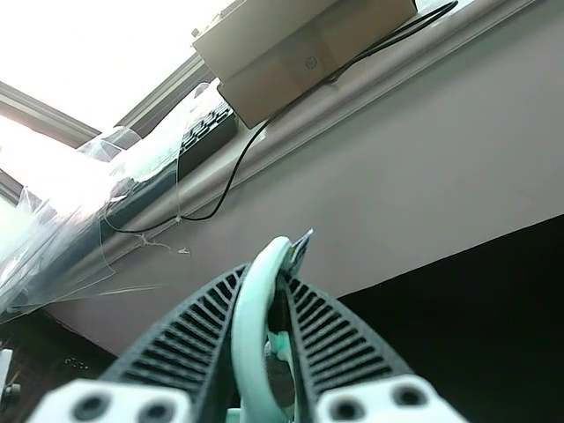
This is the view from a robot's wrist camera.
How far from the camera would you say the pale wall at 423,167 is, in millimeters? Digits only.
411
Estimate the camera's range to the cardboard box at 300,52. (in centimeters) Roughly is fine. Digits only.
35
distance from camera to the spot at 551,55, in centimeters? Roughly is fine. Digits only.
33
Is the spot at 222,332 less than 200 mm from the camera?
yes
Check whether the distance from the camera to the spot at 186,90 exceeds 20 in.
yes
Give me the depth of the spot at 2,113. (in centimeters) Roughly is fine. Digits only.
69
